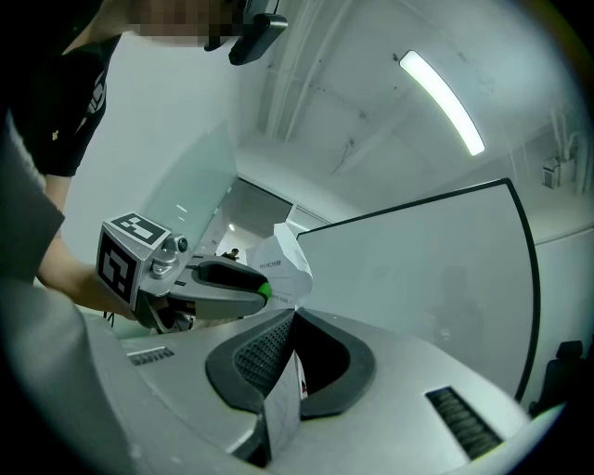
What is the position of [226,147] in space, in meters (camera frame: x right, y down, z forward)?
(-0.731, -0.929, 1.222)

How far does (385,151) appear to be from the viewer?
183.4 cm

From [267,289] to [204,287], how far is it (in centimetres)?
7.0

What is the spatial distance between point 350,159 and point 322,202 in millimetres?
921

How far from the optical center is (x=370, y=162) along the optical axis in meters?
2.129

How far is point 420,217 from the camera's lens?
0.374 meters

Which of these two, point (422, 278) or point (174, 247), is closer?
point (174, 247)

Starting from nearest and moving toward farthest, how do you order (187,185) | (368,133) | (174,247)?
(174,247) → (187,185) → (368,133)

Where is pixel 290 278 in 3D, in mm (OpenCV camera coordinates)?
(-7, 44, 141)

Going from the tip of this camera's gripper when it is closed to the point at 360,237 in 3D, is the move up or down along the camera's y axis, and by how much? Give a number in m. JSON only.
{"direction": "up", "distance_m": 0.047}

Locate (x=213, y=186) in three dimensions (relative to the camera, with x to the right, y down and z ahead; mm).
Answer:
(-896, -527, 1315)

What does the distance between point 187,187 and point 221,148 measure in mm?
519

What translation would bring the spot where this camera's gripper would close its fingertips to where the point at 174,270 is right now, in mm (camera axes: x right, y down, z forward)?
(-124, -17, 12)

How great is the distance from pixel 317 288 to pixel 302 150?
233.4cm

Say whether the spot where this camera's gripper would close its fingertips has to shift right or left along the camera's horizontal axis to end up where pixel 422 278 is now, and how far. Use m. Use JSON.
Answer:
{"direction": "right", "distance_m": 0.348}

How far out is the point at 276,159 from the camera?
2.020m

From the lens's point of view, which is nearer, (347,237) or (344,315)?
(344,315)

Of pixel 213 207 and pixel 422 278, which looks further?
pixel 213 207

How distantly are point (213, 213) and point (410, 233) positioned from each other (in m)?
1.816

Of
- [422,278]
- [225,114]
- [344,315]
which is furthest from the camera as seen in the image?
[225,114]

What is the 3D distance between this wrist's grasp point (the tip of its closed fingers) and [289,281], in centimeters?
3.6

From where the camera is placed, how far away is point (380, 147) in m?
1.800

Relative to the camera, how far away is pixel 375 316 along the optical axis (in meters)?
0.357

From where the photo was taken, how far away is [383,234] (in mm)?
481

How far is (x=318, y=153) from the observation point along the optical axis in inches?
90.39

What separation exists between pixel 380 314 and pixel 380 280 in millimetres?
109

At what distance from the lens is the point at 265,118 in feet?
6.192
